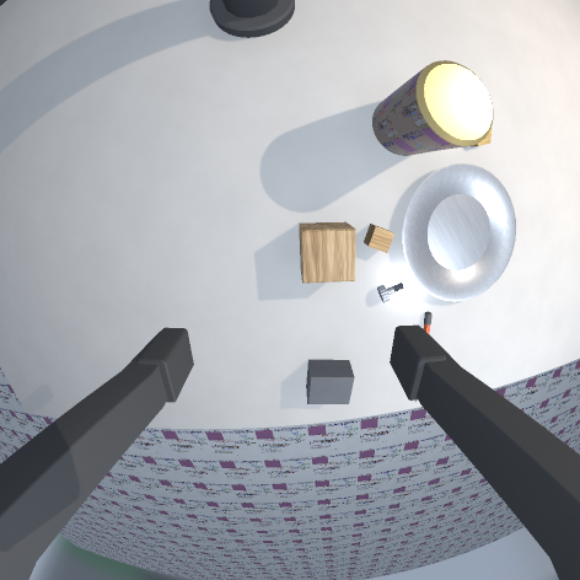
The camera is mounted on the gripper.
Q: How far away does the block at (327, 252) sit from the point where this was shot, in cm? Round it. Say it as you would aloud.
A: Twenty-six centimetres
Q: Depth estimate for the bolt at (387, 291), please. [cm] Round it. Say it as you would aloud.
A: Thirty-one centimetres
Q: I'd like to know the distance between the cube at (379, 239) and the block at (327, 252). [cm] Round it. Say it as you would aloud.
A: Six centimetres
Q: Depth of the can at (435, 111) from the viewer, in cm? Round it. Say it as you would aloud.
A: Fifteen centimetres
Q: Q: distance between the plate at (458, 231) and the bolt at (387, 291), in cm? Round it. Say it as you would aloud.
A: Eleven centimetres
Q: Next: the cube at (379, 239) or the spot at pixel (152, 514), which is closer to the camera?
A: The cube at (379, 239)
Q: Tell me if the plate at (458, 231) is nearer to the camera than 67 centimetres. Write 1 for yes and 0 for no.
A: 1
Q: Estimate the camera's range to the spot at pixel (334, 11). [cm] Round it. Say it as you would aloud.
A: Twenty-one centimetres
